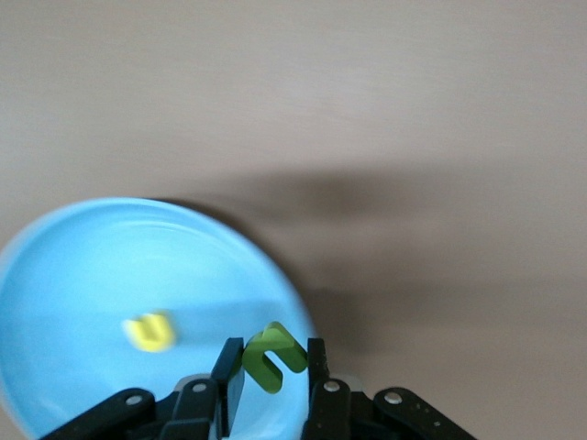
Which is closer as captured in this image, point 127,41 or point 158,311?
point 127,41

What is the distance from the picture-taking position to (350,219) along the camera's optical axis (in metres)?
0.199

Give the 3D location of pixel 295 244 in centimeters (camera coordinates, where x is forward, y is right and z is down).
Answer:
(20.4, 0.0, 1.2)

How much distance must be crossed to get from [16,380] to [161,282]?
0.111m

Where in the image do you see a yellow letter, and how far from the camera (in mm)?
(150,330), 216 mm

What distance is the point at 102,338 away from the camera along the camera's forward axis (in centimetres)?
22.1

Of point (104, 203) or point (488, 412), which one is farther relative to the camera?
point (488, 412)

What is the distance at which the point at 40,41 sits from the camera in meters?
0.191

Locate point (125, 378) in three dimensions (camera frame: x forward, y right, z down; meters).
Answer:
(0.226, -0.110, 0.099)

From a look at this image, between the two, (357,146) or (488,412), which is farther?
(488,412)

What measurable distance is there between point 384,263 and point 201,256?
0.105 meters

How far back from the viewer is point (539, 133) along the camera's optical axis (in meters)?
0.182

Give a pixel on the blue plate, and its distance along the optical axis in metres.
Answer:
(83, 284), 0.214 metres

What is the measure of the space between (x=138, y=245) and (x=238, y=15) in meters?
0.136

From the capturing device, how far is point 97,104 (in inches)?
7.72

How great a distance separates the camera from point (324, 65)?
183 millimetres

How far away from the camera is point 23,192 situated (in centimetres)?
21.1

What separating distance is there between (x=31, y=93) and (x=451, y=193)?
0.240 metres

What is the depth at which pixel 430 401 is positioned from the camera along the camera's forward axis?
221 millimetres
